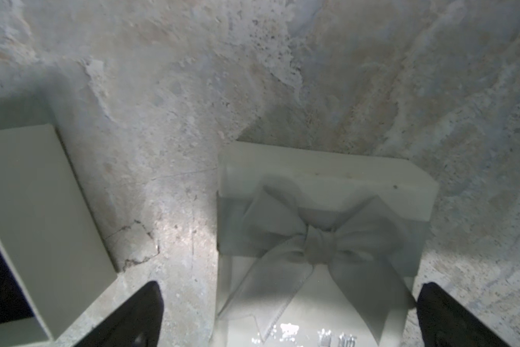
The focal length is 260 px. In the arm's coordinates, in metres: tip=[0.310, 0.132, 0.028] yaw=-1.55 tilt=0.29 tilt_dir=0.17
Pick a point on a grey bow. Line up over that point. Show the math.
Grey bow: pixel (291, 253)
Where the gripper would land: (287, 298)
Gap right in the image ≈ 0.001 m
Gap up in the image ≈ 0.020 m
Image right, in the arm's axes = (cos(yaw), sin(yaw)) = (cos(-1.55), sin(-1.55)) = (0.021, -1.000)
Image up, in the arm's axes = (-sin(yaw), cos(yaw)) = (1.000, 0.021)
Move = gap right × image right + gap up × image up = 0.001 × (0.021, -1.000) + 0.020 × (1.000, 0.021) = (0.020, -0.001) m
Goal = tip + move = (0.310, 0.132) + (0.020, -0.001) = (0.330, 0.131) m
Distance to move = √(0.020² + (-0.001)²) = 0.02002 m
Lined up before moving (within 0.02 m)? 0.02002 ≥ 0.02, so no
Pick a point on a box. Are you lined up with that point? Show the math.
Box: pixel (21, 192)
Where the gripper would land: (287, 298)
Gap right in the image ≈ -0.100 m
Gap up in the image ≈ 0.035 m
Image right, in the arm's axes = (cos(yaw), sin(yaw)) = (cos(-1.55), sin(-1.55)) = (0.021, -1.000)
Image up, in the arm's axes = (-sin(yaw), cos(yaw)) = (1.000, 0.021)
Move = gap right × image right + gap up × image up = -0.100 × (0.021, -1.000) + 0.035 × (1.000, 0.021) = (0.033, 0.101) m
Goal = tip + move = (0.310, 0.132) + (0.033, 0.101) = (0.343, 0.233) m
Distance to move = √(0.033² + 0.101²) = 0.106 m
Lined up (within 0.02 m)? 0.106 ≥ 0.02, so no
